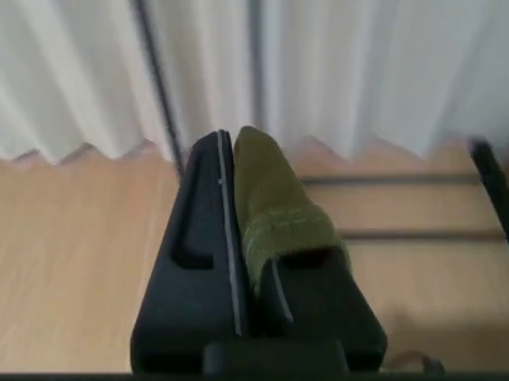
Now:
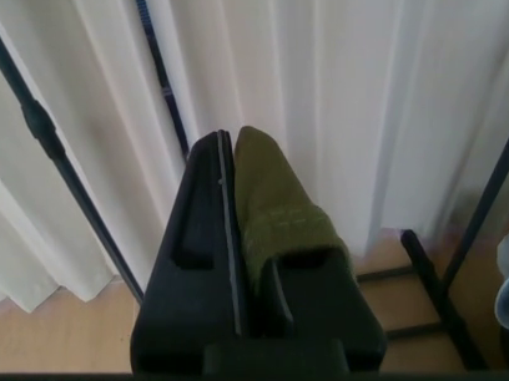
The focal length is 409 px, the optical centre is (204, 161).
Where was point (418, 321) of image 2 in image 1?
[477, 226]
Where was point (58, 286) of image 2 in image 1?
[86, 144]
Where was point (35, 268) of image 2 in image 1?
[64, 116]
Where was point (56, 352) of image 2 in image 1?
[75, 208]
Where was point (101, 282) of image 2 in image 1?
[131, 139]
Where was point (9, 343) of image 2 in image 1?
[29, 193]
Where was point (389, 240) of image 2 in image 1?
[455, 149]
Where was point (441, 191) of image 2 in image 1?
out of view
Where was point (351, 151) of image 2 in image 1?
[447, 1]
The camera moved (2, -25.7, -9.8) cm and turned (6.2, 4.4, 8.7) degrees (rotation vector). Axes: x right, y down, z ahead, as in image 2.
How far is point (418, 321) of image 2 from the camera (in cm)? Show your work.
In image 1: (477, 226)
Lens distortion: small
Without the rotation = (477, 226) rotated by (-6.2, -4.4, -8.7) degrees = (448, 229)
Shift in y = 229 - 321 = -92 px
Pixels from centre = 229 - 161 = 68 px
Depth = (focal length × move down - pixels from centre × move ahead) / shift = (409 × (-25.7) - 68 × (-9.8)) / (-92) = (-10511.3 - (-666.4)) / (-92) = -9844.9 / (-92) = 107.0 cm
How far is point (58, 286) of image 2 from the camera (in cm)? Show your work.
In image 1: (86, 144)
Lens distortion: small
Without the rotation = (86, 144) rotated by (-6.2, -4.4, -8.7) degrees = (53, 209)
Shift in y = 209 - 286 = -77 px
Pixels from centre = 209 - 161 = 48 px
Depth = (focal length × move down - pixels from centre × move ahead) / shift = (409 × (-25.7) - 48 × (-9.8)) / (-77) = (-10511.3 - (-470.4)) / (-77) = -10040.9 / (-77) = 130.4 cm
